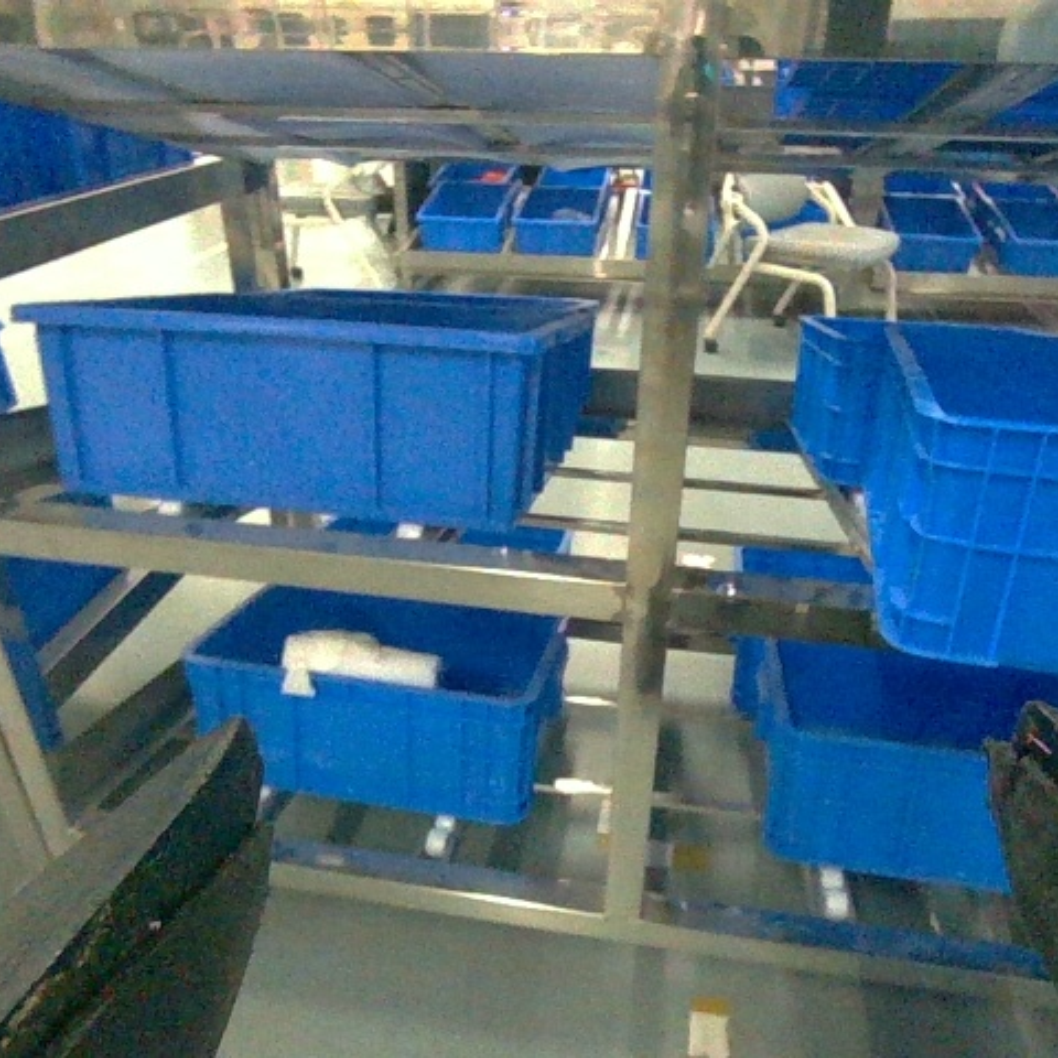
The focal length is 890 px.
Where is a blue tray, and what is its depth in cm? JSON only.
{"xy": [1054, 479], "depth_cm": 52.5}
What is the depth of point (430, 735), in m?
1.00
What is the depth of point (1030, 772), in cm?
9.6
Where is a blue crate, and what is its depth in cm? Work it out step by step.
Position in the image: (452, 750)
Opposite edges: (190, 679), (540, 723)
Span in pixels = √((540 − 190)² + (723 − 679)²) = 353 px
Real span ≈ 40.7 cm
Distance from the camera = focal length × real span / span in pixels = 890 × 40.7 / 353 = 102.6 cm
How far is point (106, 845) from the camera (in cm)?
7.8
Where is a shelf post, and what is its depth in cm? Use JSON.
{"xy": [686, 122], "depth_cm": 57.9}
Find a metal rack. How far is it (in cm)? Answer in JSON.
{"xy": [649, 605], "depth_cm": 73.6}
